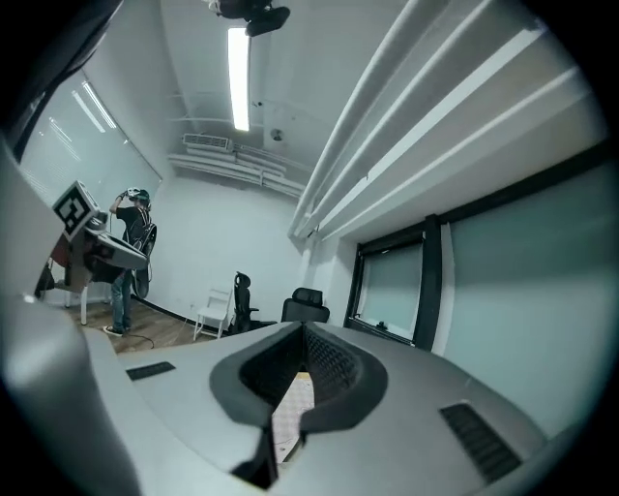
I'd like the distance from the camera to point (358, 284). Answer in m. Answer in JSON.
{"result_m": 1.55}
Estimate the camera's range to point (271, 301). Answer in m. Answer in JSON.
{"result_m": 2.37}
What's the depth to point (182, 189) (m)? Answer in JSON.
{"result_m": 2.22}
